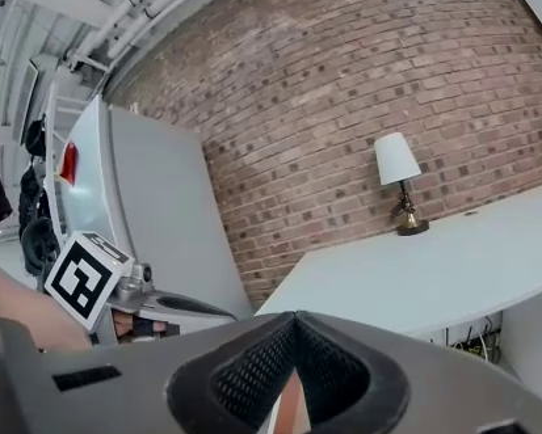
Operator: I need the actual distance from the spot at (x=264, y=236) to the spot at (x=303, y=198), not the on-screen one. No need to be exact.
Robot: 291mm
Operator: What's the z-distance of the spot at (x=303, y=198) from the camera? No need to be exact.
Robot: 926mm
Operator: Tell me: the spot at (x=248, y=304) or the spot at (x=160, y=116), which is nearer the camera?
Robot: The spot at (x=248, y=304)
